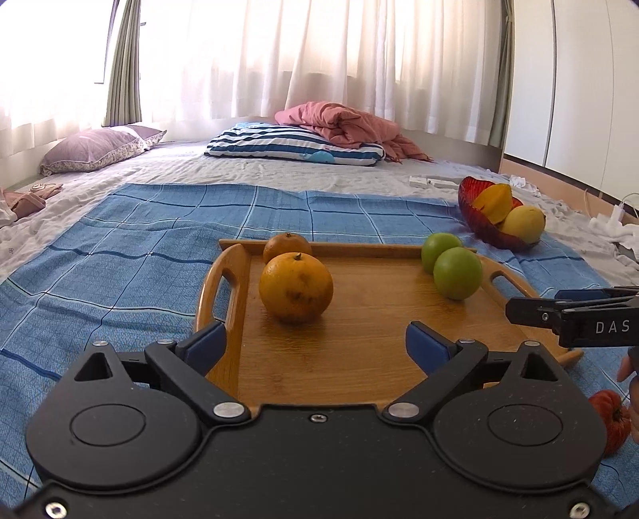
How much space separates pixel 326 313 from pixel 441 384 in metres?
0.22

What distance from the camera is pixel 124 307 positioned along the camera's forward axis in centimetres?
26.1

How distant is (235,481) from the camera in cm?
3.9

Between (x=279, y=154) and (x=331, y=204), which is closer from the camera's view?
(x=331, y=204)

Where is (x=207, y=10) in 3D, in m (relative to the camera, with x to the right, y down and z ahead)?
(-0.616, -1.342, 1.168)

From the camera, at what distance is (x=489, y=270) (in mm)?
364

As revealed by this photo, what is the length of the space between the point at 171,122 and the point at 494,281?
1.73m

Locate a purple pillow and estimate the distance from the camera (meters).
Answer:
[95,147], 0.914 meters

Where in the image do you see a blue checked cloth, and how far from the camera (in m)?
[119,248], 0.360 m

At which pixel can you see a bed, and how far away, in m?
(279, 171), 0.896 m

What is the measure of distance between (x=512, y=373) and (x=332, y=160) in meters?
1.08

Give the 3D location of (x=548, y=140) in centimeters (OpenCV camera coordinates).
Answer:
(118.6, -57.1, 111.4)

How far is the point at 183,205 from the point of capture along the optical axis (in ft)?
1.75

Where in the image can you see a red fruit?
[609, 418]

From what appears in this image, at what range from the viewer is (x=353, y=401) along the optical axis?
200 mm

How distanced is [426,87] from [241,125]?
1107 mm

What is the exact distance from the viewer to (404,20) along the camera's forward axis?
4.286 ft

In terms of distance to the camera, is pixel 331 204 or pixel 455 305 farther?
pixel 331 204

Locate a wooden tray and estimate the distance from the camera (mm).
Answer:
(359, 359), 239 mm

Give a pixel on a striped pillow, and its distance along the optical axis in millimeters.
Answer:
(295, 145), 1080 millimeters

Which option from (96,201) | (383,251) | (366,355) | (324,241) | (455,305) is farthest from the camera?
(96,201)

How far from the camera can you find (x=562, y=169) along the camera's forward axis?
1054 mm

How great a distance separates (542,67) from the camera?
1.02 metres
